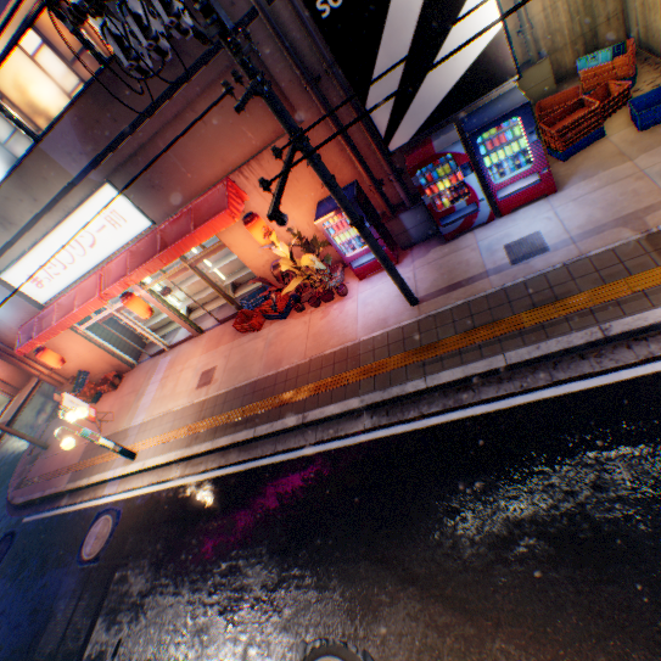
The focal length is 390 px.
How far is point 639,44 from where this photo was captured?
29.5ft

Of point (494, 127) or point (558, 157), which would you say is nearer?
point (494, 127)

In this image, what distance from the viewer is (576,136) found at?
8.04 m

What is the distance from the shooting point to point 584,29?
9359 millimetres

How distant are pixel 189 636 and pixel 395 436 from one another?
5004mm

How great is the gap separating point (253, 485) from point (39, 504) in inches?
400

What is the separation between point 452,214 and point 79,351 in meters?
14.1

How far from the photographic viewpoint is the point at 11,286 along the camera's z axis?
12537 mm

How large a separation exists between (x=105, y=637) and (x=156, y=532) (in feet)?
6.40

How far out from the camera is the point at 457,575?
207 inches

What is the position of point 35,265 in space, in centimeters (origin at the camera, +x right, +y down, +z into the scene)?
(-918, -204, 1189)

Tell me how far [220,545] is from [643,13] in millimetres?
14298

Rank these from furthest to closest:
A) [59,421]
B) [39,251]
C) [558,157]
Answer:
[59,421] > [39,251] > [558,157]

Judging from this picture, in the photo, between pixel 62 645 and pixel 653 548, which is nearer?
pixel 653 548

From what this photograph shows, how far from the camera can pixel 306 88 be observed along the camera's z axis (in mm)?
7400

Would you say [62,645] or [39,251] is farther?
[39,251]

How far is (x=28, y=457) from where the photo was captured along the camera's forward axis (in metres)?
16.2

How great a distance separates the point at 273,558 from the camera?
697cm

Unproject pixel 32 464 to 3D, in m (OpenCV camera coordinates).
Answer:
(-11.80, 5.25, 15.45)

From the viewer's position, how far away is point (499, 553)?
5124 mm

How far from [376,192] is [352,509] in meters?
6.48

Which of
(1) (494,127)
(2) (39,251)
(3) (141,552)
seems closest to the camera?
(1) (494,127)

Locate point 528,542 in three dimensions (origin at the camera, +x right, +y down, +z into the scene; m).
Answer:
(2.47, 2.62, 5.01)
